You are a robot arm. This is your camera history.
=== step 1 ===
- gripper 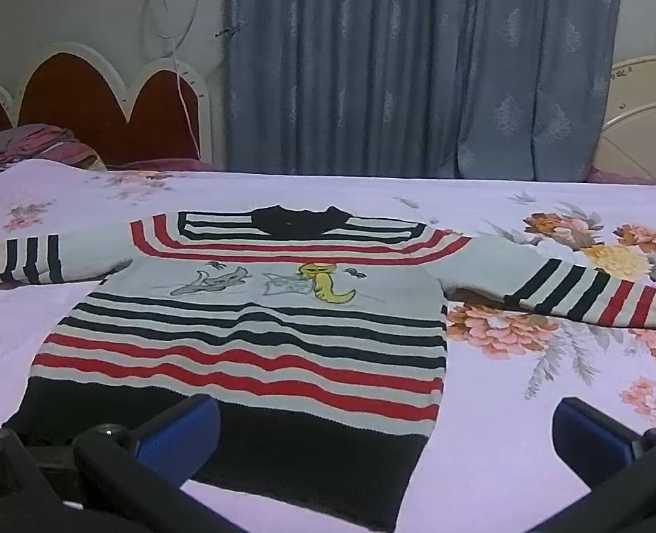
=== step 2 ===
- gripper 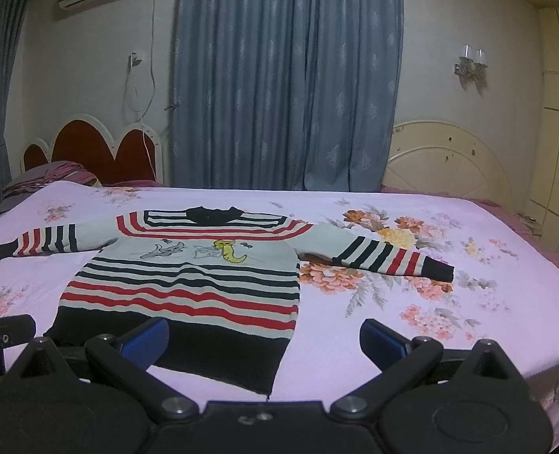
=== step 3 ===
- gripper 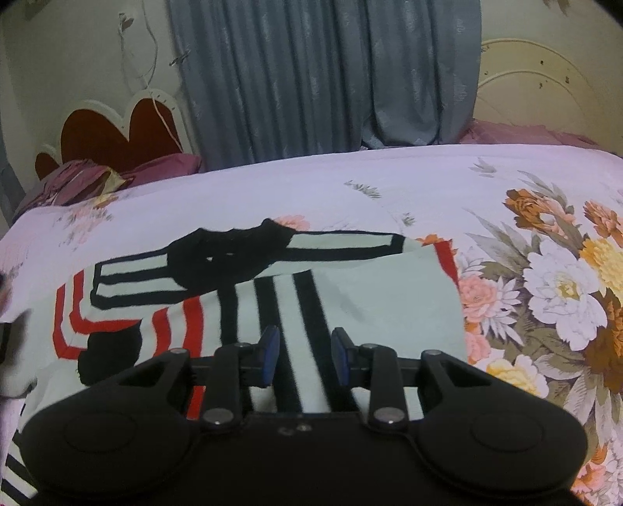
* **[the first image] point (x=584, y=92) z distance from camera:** 160.6 cm
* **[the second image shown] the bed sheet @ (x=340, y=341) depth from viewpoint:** 37.4 cm
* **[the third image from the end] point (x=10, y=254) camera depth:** 65.1 cm
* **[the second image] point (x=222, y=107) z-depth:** 175.2 cm
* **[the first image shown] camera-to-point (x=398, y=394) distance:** 42.4 cm
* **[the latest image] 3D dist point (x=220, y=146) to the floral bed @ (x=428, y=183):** 131.6 cm
